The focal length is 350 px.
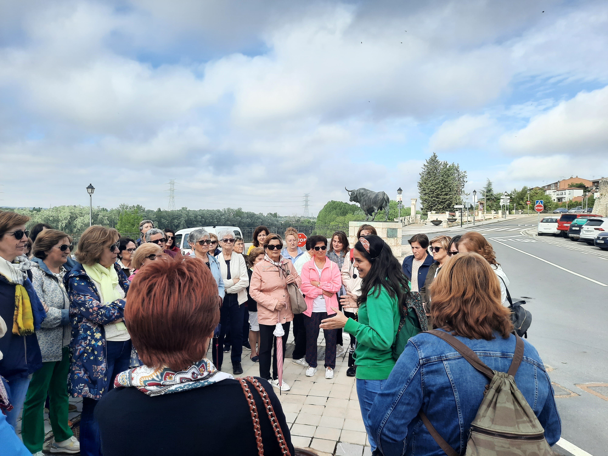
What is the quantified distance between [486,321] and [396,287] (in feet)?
2.73

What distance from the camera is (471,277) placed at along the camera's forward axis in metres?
1.63

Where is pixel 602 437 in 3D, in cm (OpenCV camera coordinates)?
(288, 202, 338)

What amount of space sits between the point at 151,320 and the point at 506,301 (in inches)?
109

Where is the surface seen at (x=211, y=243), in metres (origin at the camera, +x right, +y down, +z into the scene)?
(-1.34, 0.23, 5.08)

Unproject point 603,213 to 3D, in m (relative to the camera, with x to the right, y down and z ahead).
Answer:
(38.34, -1.88, 44.88)

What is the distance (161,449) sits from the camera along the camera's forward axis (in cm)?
108

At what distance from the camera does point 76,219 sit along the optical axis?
83.3 feet

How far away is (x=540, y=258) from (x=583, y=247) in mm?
6601

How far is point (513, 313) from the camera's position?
8.59ft

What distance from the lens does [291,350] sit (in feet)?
19.2

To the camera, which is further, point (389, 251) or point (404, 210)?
point (404, 210)

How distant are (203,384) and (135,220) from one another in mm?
28636

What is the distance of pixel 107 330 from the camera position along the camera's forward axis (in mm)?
2895

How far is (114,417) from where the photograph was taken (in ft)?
3.60

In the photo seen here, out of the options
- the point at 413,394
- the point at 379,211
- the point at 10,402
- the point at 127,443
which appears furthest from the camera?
the point at 379,211

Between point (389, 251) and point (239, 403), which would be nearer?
point (239, 403)

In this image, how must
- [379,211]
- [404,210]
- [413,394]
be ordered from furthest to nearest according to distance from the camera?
1. [404,210]
2. [379,211]
3. [413,394]

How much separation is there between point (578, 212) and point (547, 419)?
60.9m

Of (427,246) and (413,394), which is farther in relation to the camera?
(427,246)

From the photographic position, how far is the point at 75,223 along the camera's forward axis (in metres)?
24.6

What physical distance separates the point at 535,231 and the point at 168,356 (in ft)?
134

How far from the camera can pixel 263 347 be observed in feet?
14.7
